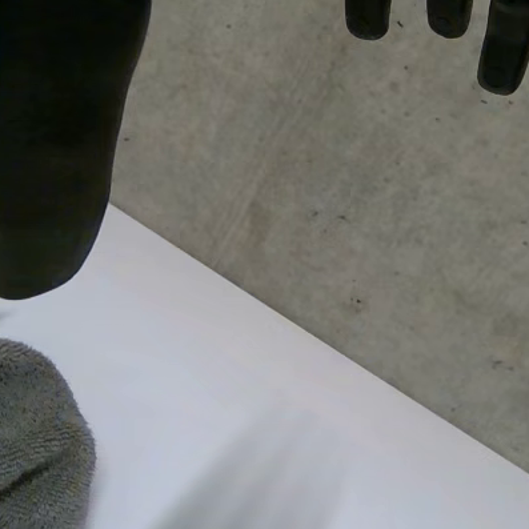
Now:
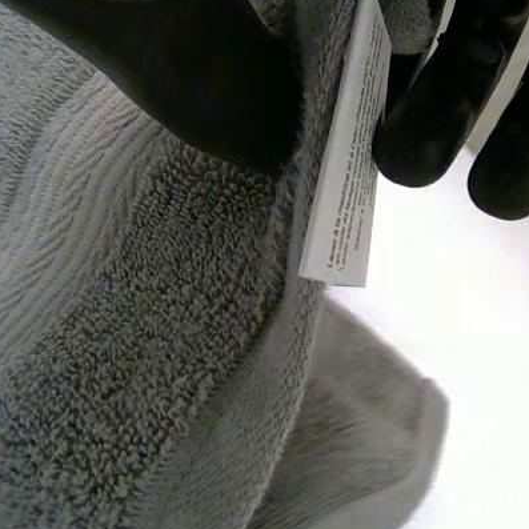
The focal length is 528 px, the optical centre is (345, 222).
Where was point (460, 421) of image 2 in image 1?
out of view
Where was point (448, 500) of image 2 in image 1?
out of view
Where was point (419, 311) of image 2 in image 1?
out of view
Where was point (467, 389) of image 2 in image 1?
out of view
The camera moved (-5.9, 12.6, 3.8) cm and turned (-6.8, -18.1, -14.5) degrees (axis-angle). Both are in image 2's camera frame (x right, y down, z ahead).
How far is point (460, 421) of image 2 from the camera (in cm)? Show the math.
In image 1: out of view, so can't triangulate
Depth ~ 28.4 cm
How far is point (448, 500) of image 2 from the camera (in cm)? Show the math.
In image 1: out of view, so can't triangulate
Depth ~ 23.6 cm
